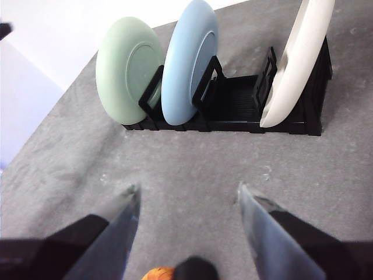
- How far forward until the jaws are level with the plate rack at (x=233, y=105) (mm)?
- It's 338 mm.
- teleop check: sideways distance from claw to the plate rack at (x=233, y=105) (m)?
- From here, 0.075 m to the right.
